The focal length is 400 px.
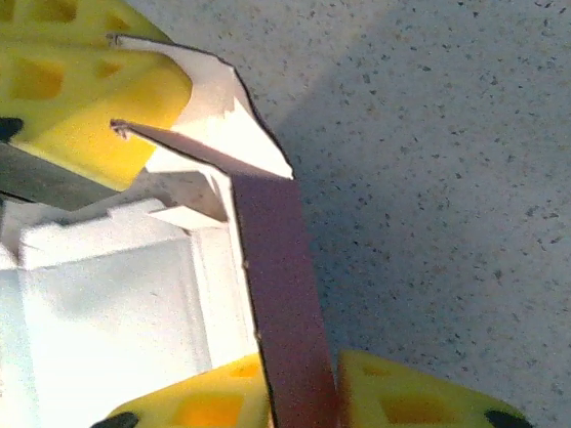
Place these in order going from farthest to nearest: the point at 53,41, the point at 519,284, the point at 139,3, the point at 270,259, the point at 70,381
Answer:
the point at 70,381 → the point at 139,3 → the point at 519,284 → the point at 53,41 → the point at 270,259

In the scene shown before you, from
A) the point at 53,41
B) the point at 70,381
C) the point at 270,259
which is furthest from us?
the point at 70,381

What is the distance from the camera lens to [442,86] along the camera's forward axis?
7.28 inches

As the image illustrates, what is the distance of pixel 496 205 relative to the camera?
0.178 m

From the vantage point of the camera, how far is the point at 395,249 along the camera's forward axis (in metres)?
0.193

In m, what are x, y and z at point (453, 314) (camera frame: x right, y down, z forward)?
(0.079, 0.048, 0.185)

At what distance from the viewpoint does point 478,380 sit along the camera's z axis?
0.181 metres

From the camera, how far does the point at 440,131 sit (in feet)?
0.609

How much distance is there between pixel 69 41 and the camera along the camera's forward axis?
94 mm

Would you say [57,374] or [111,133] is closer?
[111,133]

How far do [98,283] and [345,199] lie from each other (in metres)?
0.162

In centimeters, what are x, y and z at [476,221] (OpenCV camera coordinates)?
(8.8, 0.4, 18.1)

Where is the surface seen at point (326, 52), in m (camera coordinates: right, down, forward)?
(0.021, -0.081, 0.203)

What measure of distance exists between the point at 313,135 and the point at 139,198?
110mm

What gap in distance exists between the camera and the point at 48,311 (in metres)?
0.264

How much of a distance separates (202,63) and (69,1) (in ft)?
0.121

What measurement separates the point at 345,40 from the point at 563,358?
18.0cm

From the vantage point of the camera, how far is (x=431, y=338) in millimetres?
188

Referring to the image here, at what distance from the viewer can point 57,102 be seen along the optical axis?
90 millimetres

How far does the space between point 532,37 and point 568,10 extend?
0.055 ft

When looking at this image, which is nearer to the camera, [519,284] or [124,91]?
[124,91]

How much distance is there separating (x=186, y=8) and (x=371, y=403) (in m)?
0.230

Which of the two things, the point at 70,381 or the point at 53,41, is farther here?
the point at 70,381
